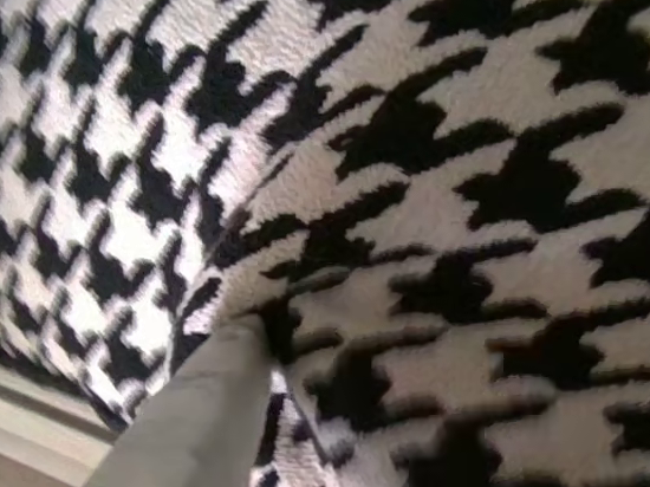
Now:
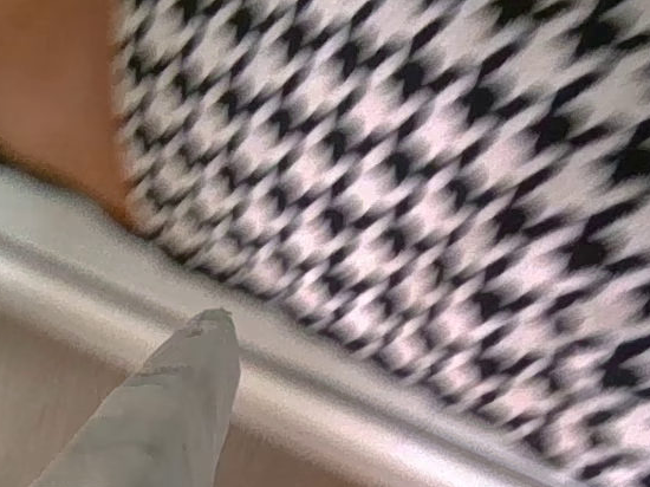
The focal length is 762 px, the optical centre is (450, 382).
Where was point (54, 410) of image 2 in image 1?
out of view
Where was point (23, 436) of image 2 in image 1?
out of view
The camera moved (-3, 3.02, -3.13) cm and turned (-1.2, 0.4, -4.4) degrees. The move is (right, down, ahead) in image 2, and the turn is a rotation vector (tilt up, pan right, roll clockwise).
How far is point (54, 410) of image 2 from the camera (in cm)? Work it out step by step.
Same point in image 1: out of view, so can't triangulate
Estimated depth ≈ 45.5 cm
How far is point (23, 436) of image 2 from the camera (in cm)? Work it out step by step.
Same point in image 1: out of view, so can't triangulate
Estimated depth ≈ 46.7 cm
